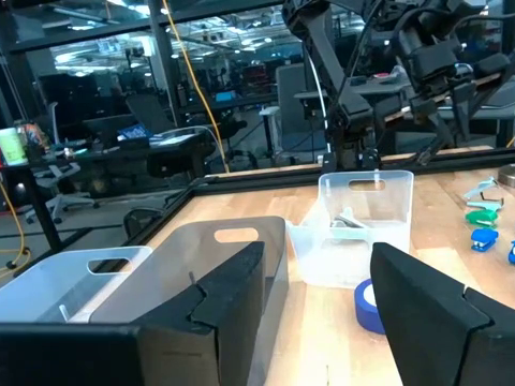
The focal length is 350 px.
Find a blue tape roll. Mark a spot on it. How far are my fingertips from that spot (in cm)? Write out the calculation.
Where the fingertips would meet: at (317, 257), depth ≈ 11.0 cm
Blue tape roll: at (366, 310), depth ≈ 34.6 cm
Ahead = object depth - fingertip depth = 34.6 - 11.0 = 23.6 cm
Right of the fingertips ≈ 7.1 cm
Down from the fingertips ≈ 9.5 cm
Straight-line distance = √(ahead² + right² + down²) = √(23.6² + 7.1² + 9.5²) = 26.4 cm
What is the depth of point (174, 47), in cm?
330.5
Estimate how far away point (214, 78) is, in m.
3.43
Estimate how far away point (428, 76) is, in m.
0.49
